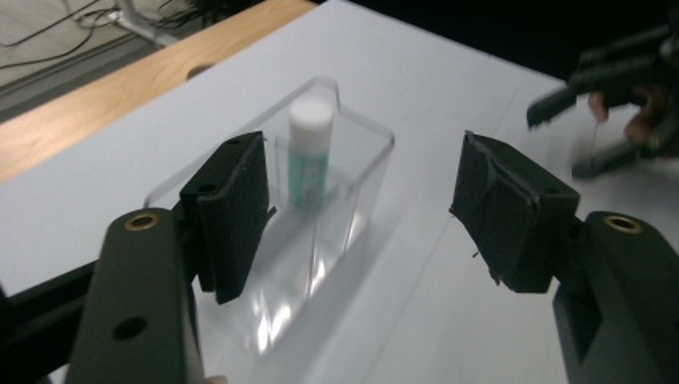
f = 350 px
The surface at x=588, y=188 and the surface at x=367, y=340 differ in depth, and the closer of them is the surface at x=367, y=340.
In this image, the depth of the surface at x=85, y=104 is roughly 36 cm.
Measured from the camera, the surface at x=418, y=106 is 38 cm away.
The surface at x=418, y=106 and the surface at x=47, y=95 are 137 cm apart.
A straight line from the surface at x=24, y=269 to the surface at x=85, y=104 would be 20 cm long.
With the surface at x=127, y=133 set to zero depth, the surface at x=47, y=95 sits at 87 cm.
